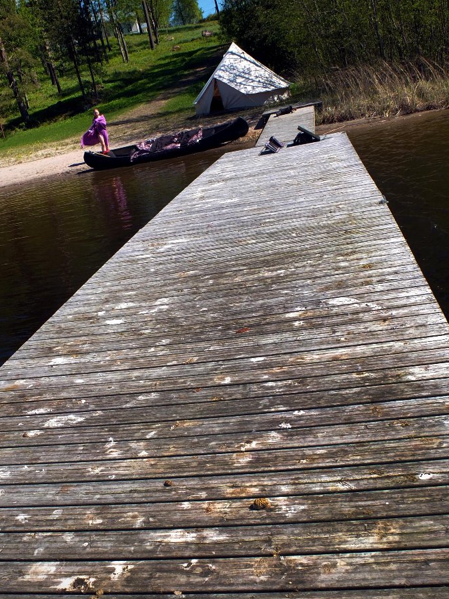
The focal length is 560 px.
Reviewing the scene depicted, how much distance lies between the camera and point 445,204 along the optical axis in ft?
28.9

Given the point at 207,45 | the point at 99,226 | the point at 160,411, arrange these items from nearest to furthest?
1. the point at 160,411
2. the point at 99,226
3. the point at 207,45

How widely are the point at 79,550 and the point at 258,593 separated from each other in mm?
888

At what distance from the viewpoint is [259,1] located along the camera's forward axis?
28.9m

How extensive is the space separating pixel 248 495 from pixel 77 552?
83cm

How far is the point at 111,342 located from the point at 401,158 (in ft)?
30.9

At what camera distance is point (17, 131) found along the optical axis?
1418 inches

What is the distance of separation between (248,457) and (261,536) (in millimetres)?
559

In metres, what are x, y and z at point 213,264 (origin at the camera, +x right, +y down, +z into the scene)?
(-0.13, -0.38, 6.21)

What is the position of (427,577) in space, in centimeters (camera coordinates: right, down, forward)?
(77, 105, 208)

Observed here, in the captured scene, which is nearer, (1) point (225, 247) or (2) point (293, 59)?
(1) point (225, 247)

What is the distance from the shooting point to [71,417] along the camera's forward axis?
146 inches

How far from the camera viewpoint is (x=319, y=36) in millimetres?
19661

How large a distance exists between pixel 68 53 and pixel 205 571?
1652 inches

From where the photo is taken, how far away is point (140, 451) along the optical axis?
317 cm

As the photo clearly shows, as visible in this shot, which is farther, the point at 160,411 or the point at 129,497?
the point at 160,411

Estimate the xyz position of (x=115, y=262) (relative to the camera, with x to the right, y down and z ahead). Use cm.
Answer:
(-140, -47, 728)

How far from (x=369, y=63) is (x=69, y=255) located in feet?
43.1

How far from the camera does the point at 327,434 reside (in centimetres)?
296

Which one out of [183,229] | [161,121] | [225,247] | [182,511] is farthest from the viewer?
[161,121]

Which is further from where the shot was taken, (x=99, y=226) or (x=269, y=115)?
(x=269, y=115)

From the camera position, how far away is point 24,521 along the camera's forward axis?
9.24 ft

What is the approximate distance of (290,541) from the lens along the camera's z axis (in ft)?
7.69
